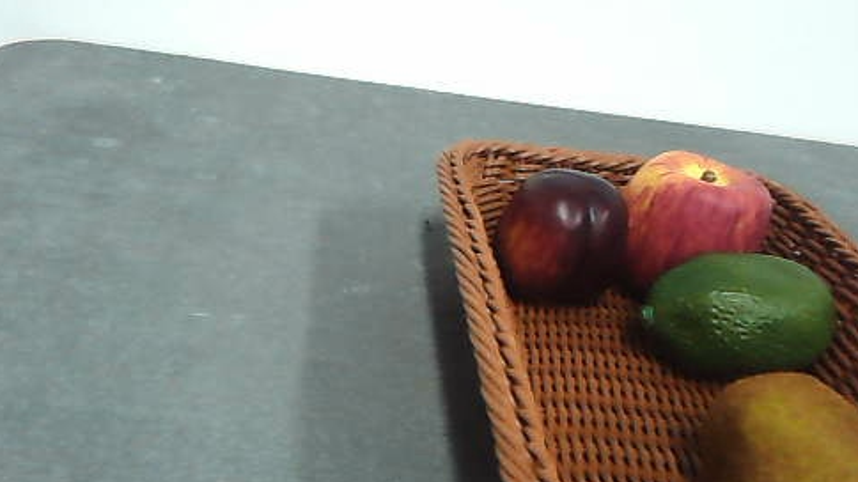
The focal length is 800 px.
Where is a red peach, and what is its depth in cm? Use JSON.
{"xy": [695, 213], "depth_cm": 37.1}
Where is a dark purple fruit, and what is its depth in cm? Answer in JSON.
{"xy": [562, 234], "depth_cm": 36.7}
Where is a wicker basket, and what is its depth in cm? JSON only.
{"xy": [500, 410], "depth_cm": 24.2}
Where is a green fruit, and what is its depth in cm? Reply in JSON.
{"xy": [740, 312], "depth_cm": 33.4}
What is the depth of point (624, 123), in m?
0.71
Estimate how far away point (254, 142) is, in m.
0.55
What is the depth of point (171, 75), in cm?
65.0
